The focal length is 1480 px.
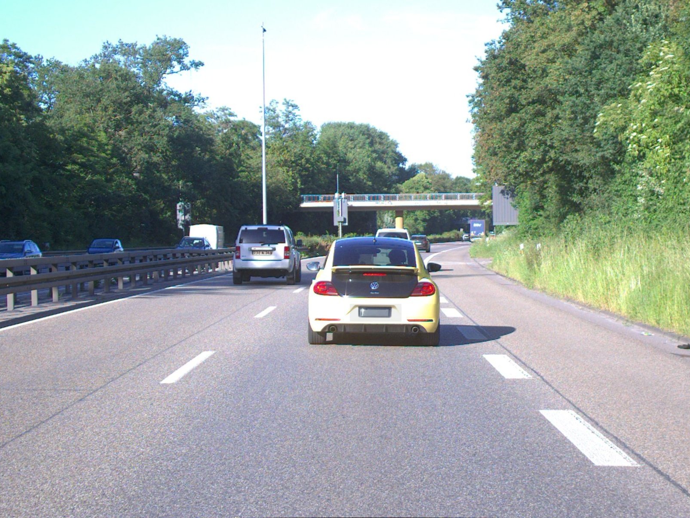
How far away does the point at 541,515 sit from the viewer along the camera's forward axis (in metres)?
8.16

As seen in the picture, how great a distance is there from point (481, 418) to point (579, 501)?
3841mm

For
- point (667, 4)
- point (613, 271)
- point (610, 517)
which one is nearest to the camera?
point (610, 517)

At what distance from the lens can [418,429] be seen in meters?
11.5

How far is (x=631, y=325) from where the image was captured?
24.8m

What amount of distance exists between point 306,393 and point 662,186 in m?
30.5

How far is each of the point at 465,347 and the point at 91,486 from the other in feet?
36.7

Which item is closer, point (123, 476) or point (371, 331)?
point (123, 476)

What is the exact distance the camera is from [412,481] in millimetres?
9174

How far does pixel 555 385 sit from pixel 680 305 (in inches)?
343

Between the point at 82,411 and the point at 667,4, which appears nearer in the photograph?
the point at 82,411

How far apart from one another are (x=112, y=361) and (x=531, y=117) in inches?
1674

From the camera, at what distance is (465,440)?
35.8 feet

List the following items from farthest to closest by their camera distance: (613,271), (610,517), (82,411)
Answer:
1. (613,271)
2. (82,411)
3. (610,517)

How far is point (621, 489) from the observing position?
894 cm

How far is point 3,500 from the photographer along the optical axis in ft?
27.4

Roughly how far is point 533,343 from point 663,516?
40.1 ft

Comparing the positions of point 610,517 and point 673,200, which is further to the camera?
point 673,200

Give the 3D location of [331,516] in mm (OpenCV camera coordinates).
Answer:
(-70, 1380, 8001)

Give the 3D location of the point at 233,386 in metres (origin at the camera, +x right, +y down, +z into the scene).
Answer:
(-1.09, 1.24, 14.50)

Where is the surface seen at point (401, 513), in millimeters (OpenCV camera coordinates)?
(307, 1369, 8024)

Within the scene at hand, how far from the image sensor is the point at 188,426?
1159 cm

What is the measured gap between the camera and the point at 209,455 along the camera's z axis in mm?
10158
